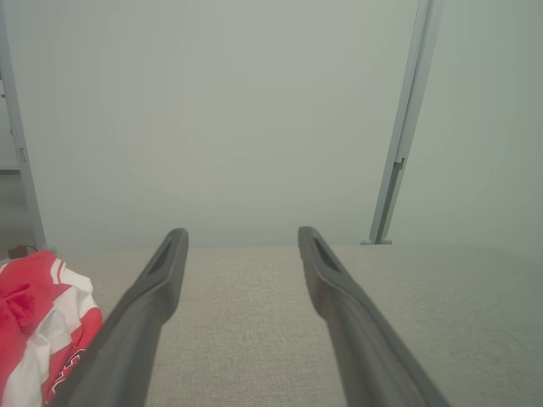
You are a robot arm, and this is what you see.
camera-to-surface at <262, 249> minus camera-to-surface at <4, 283>? Report lengths in cm. A rough figure will do. Return JSON. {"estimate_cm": 25}
camera-to-surface at <499, 94> minus camera-to-surface at <61, 95>? Report lengths in cm. A rough figure will do. Return JSON. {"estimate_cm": 26}
camera-to-surface at <151, 163> minus camera-to-surface at <265, 382>? Report lengths in cm. A rough figure will do. Return JSON. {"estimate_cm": 43}
For this image, determine the depth of the surface at <3, 117>. Report lengths in cm. A rough figure will do. Return JSON. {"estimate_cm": 202}
The surface at <3, 117> is how far from the surface at <61, 95>? Report lengths in cm. A rough figure will do. Return JSON. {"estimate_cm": 228}
What is the direct line distance between the surface at <262, 249> and the surface at <265, 382>? Report lengths in cm. A rough figure will do. Return JSON. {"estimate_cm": 28}
